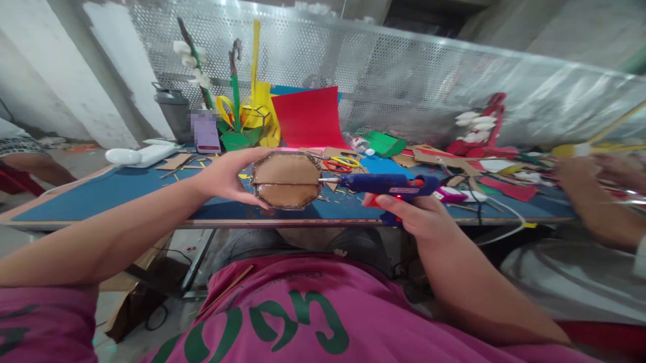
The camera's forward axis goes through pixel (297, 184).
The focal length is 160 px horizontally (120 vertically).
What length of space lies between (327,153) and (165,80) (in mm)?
630

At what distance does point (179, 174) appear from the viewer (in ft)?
1.342

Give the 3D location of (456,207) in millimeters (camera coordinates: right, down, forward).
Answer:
(391, 76, 396)

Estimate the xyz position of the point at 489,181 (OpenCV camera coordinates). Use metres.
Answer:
(0.664, -0.010, 0.558)

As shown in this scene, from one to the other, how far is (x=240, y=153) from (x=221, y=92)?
1.840ft

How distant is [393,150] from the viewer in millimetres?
616

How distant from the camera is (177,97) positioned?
19.62 inches

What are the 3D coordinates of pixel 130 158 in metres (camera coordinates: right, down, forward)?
(-0.392, -0.078, 0.379)

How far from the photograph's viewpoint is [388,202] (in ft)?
0.589

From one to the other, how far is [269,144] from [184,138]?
0.316m

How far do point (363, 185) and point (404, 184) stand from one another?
1.69 inches

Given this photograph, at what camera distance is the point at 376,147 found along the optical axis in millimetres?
654

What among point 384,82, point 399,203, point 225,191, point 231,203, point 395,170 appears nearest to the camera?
point 399,203

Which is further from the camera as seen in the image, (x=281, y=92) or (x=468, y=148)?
(x=468, y=148)

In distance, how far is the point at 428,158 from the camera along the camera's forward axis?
2.063 ft

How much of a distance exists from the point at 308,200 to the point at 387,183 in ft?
0.301

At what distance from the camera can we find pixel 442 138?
36.84 inches

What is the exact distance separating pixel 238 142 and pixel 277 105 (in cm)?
28.2

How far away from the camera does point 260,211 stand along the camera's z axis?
313 millimetres

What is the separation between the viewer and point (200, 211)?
31.4cm

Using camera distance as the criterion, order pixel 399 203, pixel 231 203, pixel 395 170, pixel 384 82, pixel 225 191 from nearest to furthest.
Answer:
1. pixel 399 203
2. pixel 225 191
3. pixel 231 203
4. pixel 395 170
5. pixel 384 82

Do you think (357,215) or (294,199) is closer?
(294,199)

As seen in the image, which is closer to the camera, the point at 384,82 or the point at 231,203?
the point at 231,203
